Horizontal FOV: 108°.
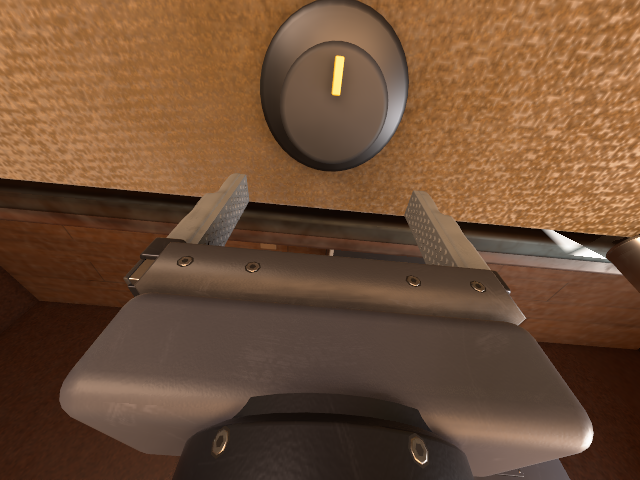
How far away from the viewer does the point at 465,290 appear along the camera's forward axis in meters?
0.072

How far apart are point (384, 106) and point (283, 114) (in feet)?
0.205

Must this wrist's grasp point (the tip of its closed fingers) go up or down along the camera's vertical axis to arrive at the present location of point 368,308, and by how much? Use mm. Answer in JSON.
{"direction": "down", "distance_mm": 50}

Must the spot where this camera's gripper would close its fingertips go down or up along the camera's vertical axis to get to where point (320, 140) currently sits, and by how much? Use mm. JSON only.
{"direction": "up", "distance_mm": 36}

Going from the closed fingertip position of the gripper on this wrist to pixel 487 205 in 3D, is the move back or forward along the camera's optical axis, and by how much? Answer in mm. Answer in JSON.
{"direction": "forward", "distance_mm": 73}

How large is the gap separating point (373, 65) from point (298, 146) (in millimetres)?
63

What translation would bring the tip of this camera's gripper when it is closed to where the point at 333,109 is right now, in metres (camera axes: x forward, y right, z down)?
(-0.017, 0.002, -0.050)

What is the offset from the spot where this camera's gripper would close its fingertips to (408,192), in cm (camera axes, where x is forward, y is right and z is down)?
(6.7, 8.1, -1.6)

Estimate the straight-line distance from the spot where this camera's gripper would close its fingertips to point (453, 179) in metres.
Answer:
0.134

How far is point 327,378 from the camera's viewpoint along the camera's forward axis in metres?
0.049

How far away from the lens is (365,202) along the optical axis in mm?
237

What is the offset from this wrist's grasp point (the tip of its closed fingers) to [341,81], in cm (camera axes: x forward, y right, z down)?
(-3.2, 0.6, -5.7)

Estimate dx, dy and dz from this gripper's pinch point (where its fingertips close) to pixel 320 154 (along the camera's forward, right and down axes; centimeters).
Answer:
(0.1, -0.6, -2.8)

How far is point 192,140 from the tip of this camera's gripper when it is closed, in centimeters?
13.8

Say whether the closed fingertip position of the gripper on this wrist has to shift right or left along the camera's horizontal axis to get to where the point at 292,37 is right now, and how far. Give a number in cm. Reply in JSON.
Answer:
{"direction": "left", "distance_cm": 2.4}

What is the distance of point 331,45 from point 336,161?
6.3 cm

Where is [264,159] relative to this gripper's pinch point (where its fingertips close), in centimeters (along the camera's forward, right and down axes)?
(5.2, -5.7, -4.3)

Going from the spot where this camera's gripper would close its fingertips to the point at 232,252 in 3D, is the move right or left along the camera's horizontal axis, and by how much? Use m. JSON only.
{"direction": "left", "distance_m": 0.035}

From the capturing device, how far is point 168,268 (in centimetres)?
6.9

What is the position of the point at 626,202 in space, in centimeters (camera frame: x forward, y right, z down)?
(22.6, 29.7, -3.6)
